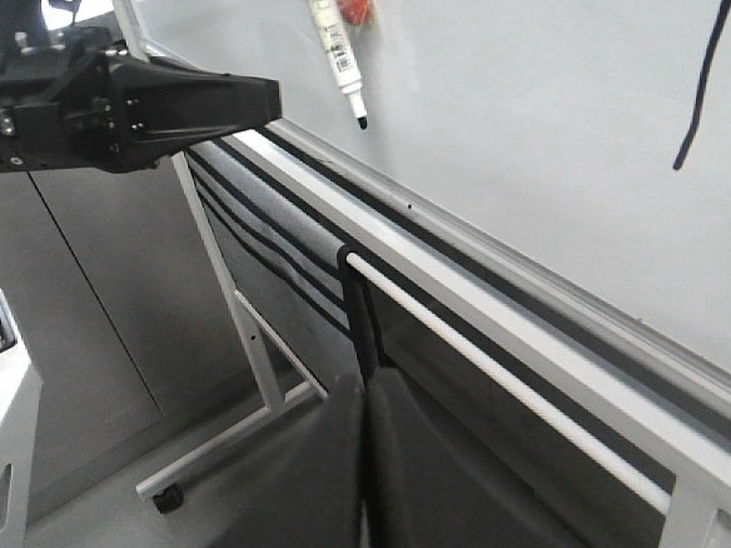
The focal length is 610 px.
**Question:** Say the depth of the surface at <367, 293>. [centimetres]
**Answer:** 55.0 centimetres or so.

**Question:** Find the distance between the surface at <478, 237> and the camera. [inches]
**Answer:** Looks like 12.9 inches.

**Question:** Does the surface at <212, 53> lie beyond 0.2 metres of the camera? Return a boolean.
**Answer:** True

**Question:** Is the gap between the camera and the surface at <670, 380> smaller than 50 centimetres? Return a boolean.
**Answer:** True

